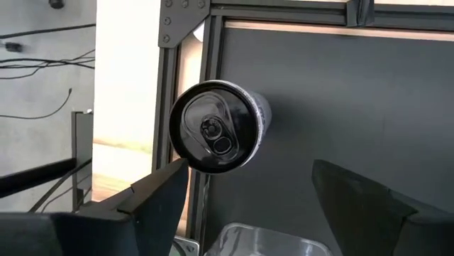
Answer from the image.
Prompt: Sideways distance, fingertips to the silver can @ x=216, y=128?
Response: 0.7 inches to the left

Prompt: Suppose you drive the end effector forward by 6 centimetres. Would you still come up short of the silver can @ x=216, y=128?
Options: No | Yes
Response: No

